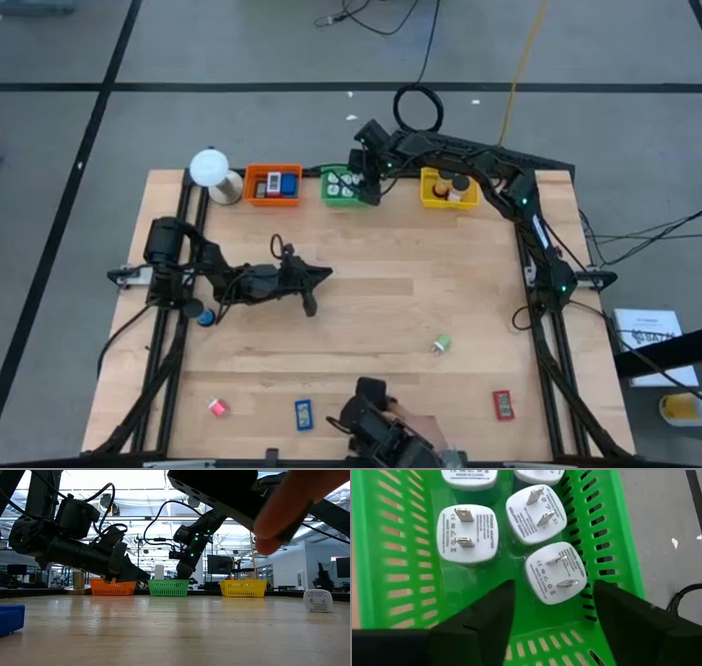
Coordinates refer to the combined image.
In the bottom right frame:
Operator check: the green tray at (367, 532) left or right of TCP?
Left
